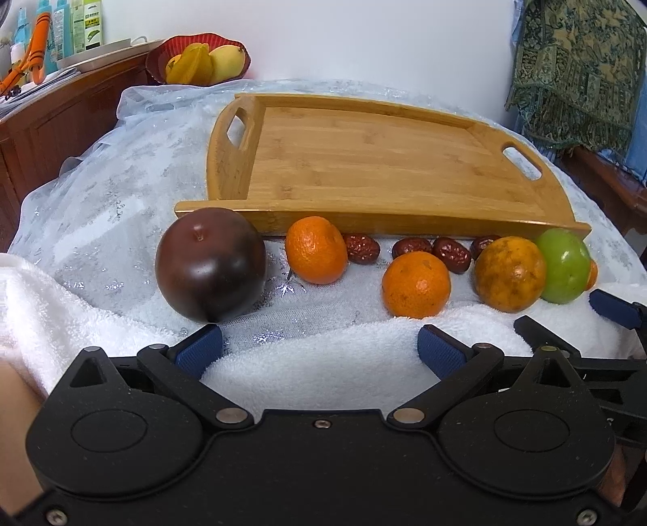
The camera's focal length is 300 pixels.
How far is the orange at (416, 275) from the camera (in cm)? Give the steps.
True span ≈ 3.7 cm
Edges: (416, 251), (416, 318)
Span in the image = 318 - 251 = 67 px
Distance = focal length * true span / span in the image = 300 * 3.7 / 67 = 16.6 cm
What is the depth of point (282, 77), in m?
0.638
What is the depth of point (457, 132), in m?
0.371
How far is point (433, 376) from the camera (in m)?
0.136
